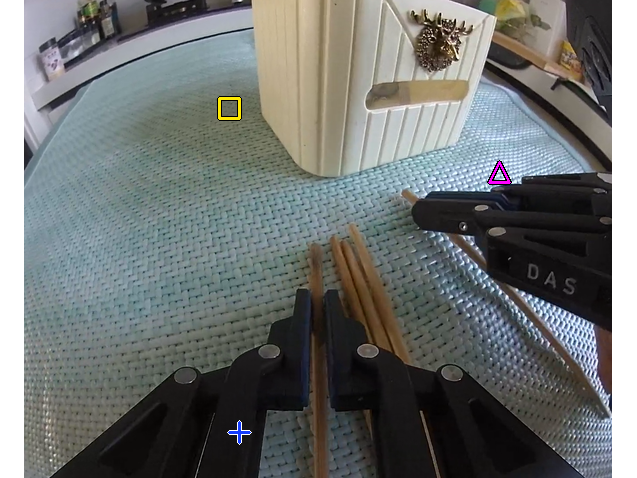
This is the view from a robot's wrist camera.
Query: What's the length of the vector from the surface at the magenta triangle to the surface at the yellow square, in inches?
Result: Close to 10.4 inches.
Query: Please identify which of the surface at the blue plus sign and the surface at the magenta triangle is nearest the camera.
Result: The surface at the blue plus sign.
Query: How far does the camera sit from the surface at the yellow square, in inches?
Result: Somewhere near 9.6 inches.
